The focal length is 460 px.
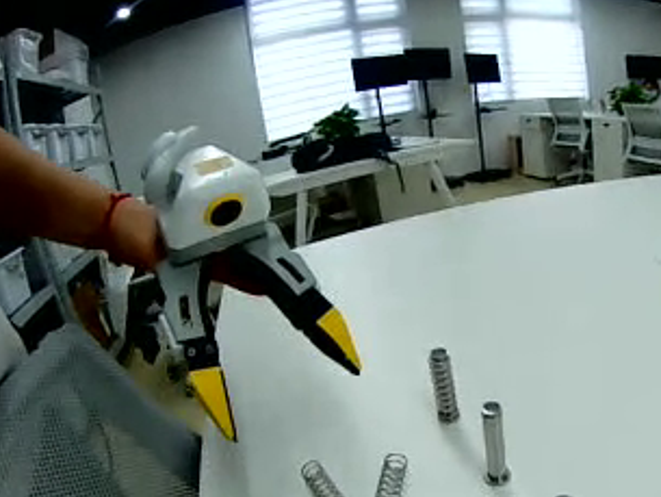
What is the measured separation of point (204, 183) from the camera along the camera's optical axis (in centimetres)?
28.7

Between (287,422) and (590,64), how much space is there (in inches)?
234.77

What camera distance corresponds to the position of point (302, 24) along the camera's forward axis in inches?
176.31

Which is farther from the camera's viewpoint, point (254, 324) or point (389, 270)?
point (389, 270)

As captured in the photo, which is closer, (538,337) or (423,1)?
(538,337)

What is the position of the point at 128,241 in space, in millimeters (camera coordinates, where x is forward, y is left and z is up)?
(352, 166, 14)

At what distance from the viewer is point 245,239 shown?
0.343 meters

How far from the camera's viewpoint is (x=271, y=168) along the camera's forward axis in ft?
9.827

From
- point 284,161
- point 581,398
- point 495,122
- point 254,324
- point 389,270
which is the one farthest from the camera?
point 495,122

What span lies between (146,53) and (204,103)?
3.136 feet

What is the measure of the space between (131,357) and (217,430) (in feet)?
8.546

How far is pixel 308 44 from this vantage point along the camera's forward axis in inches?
178.36

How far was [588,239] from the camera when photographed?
0.619 metres

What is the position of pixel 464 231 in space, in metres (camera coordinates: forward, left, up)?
(0.775, -0.231, 0.034)

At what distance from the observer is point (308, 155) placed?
94.11 inches

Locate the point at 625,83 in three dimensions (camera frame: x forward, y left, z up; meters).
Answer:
(4.819, -3.557, 2.402)

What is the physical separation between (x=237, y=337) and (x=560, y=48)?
18.413ft

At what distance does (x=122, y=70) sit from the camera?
434.7cm

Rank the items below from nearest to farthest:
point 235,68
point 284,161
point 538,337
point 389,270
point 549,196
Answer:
point 538,337, point 389,270, point 549,196, point 284,161, point 235,68

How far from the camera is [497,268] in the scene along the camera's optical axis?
585 millimetres

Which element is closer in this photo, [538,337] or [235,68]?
[538,337]

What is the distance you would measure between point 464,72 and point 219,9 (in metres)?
2.756

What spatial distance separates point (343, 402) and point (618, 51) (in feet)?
20.537
